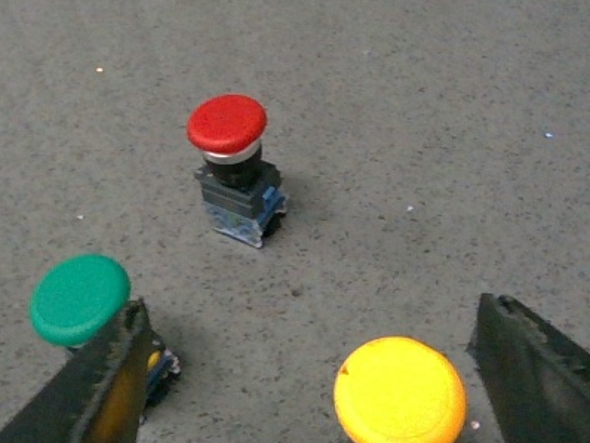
[request] Compute the depth of the yellow button located at <400, 400> in camera coordinates. In centimeters, please. Answer in a sentence.
[reply] The yellow button located at <400, 400> sits 17.8 cm from the camera.
[request] Not the pixel distance, the real one: how far is the yellow button located at <400, 400> from the point at <438, 5>? In centimeters, please. Answer in a sentence.
[reply] The estimated distance from the point at <438, 5> to the yellow button located at <400, 400> is 35.7 cm.
[request] is the camera less than 94 cm away from the point at <438, 5>
[reply] yes
[request] How far back from the lens is the point at <191, 236>? In centimeters, please. Answer in a sentence.
[reply] Along the camera's viewing axis, the point at <191, 236> is 32.4 cm out.
[request] Please report the distance between the lens and the point at <476, 221>. In centimeters, please. Answer in a sentence.
[reply] Relative to the camera, the point at <476, 221> sits at a depth of 31.7 cm.
